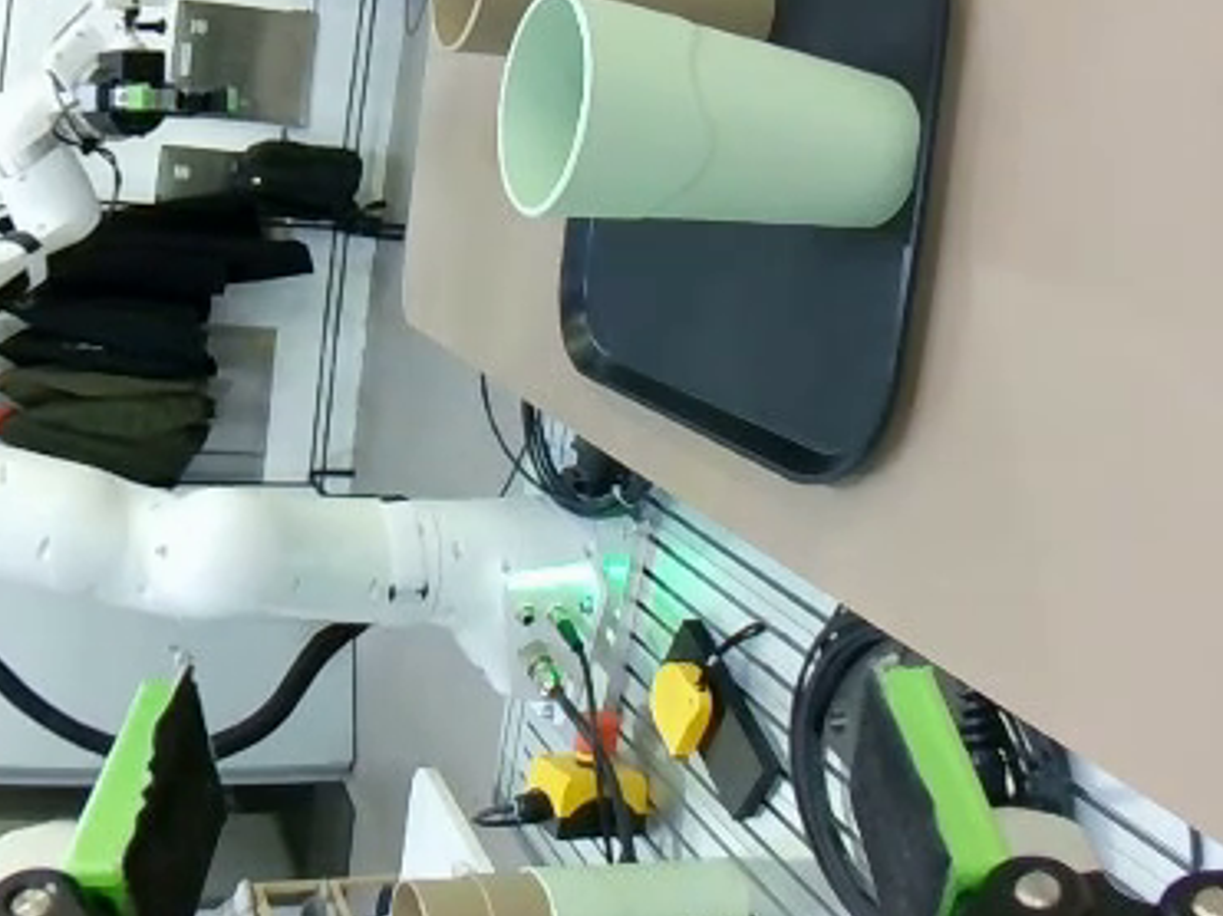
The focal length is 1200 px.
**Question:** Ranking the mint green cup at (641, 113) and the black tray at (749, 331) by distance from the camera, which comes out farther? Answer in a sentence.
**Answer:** The farther one is the black tray.

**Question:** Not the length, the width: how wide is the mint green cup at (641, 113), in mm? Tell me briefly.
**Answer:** 71 mm or so.

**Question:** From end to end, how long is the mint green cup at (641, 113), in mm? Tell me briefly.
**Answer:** 172 mm or so.

